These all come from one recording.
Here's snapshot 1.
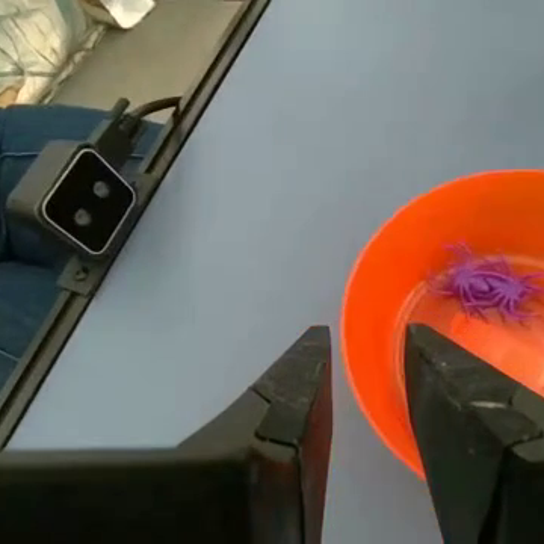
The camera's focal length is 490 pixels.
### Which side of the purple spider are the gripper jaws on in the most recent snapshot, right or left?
left

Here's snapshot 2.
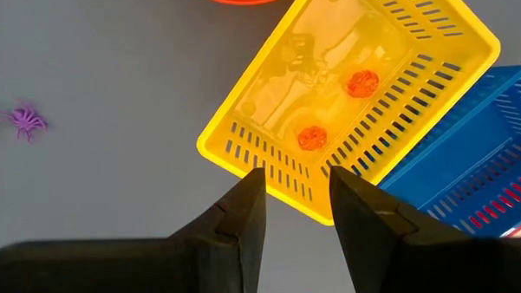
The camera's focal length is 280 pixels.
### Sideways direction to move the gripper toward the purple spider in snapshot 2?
left

